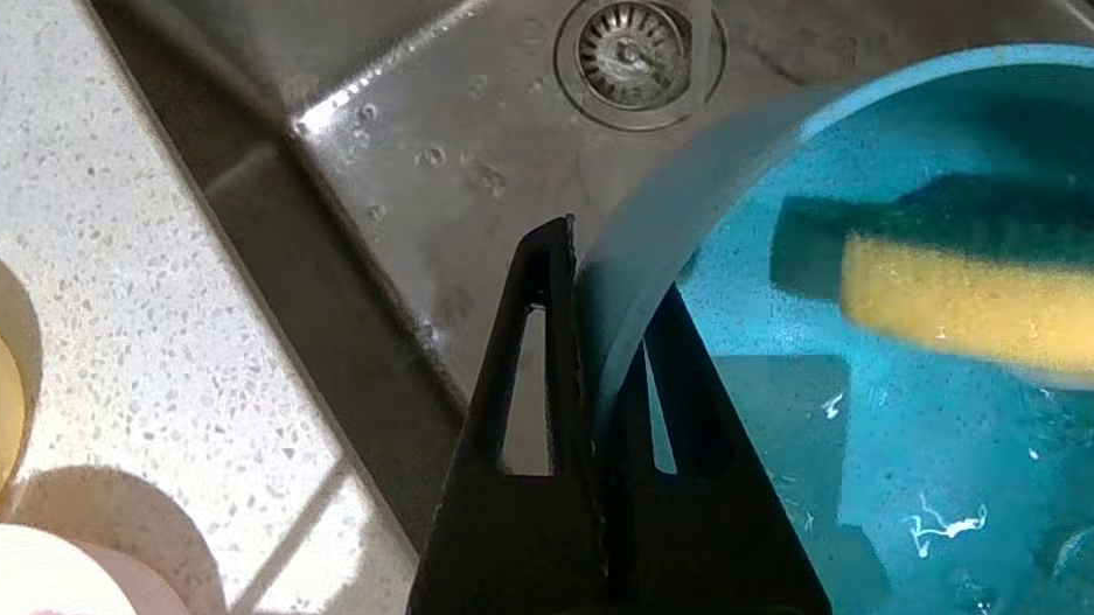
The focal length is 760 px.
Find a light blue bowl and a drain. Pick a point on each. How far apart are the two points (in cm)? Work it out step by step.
Light blue bowl: at (1063, 570), depth ≈ 13.4 cm
Drain: at (627, 29), depth ≈ 49.5 cm
Gap across the image ≈ 21.8 cm
Depth gap = 49.5 - 13.4 = 36.1 cm
Distance = √(gap across the image² + depth gap²) = √(21.8² + 36.1²) = 42.2 cm
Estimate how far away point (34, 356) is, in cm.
27.7
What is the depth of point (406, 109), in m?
0.494
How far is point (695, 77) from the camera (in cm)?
48.5
